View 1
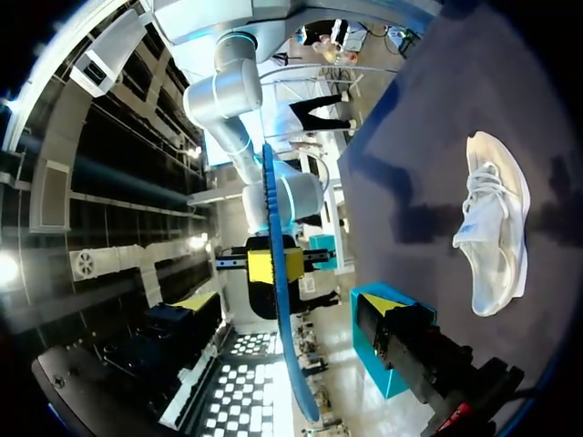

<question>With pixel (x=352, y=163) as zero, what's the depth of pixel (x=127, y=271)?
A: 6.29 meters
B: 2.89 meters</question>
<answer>B: 2.89 meters</answer>
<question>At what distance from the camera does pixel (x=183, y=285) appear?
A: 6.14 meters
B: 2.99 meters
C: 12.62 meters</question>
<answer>A: 6.14 meters</answer>
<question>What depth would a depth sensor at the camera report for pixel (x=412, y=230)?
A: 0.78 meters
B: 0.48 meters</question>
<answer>B: 0.48 meters</answer>
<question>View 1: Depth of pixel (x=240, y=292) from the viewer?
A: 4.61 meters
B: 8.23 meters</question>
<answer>B: 8.23 meters</answer>
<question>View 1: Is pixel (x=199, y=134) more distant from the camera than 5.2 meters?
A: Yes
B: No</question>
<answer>A: Yes</answer>
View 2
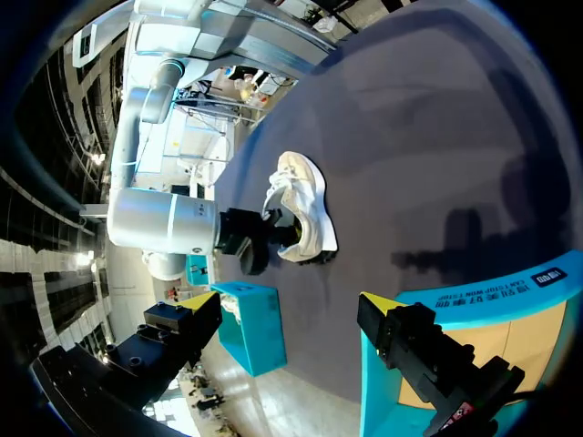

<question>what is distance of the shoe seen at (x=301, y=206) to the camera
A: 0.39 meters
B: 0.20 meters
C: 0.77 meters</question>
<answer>A: 0.39 meters</answer>
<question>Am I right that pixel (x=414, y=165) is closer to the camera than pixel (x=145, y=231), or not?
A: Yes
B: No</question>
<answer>B: No</answer>
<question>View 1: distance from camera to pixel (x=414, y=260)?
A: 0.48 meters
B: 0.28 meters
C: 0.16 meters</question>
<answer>A: 0.48 meters</answer>
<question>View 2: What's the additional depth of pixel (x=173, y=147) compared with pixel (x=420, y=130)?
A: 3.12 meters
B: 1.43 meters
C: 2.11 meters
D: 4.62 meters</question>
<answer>A: 3.12 meters</answer>
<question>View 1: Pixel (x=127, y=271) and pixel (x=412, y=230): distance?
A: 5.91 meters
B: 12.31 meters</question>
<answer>A: 5.91 meters</answer>
